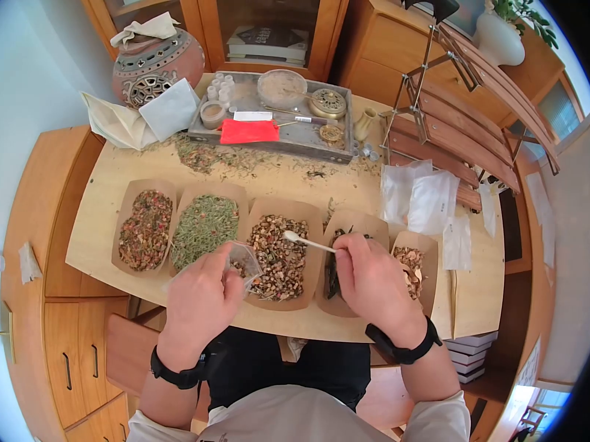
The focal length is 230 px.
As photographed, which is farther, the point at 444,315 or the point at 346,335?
the point at 444,315

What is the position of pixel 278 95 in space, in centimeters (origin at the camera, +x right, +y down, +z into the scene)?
(-2.6, -23.9, 38.8)

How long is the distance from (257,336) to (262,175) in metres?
0.444

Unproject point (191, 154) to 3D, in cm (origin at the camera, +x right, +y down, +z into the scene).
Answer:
(-19.6, -13.0, 39.2)

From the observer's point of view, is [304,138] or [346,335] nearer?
[346,335]

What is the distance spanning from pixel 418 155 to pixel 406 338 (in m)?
0.363

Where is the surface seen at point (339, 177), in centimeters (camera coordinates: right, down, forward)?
(8.6, -8.1, 42.2)

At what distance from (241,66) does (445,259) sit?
793 mm

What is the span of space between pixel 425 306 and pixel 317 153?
349mm

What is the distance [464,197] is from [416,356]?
37.3 cm

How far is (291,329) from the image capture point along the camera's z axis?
0.341 m

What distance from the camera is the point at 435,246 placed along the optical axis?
0.378 meters

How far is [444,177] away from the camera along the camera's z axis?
14.64 inches

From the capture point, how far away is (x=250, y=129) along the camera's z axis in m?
0.365

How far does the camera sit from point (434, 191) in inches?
14.89

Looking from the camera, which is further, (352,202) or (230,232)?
(352,202)

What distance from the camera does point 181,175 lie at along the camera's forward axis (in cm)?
38.0

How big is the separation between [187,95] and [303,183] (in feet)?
0.914

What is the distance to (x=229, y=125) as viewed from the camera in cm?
36.6

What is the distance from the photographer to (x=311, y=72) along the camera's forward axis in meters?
0.615

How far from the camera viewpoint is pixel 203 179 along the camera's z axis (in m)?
0.386
